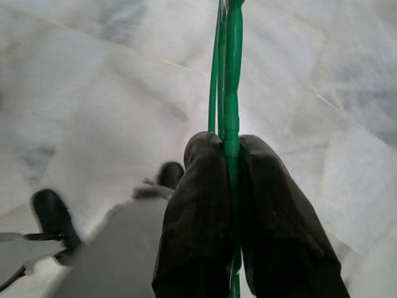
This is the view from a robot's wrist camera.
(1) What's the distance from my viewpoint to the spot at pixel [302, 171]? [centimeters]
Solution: 66.2 cm.
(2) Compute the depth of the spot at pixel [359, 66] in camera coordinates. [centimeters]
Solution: 67.0 cm.
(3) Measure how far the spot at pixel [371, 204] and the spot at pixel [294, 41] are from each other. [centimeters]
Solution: 49.3 cm.
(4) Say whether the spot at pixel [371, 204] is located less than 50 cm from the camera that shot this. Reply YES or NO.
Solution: NO.
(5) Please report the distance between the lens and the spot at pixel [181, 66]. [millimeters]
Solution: 622 mm.
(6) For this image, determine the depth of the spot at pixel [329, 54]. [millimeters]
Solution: 659 mm.
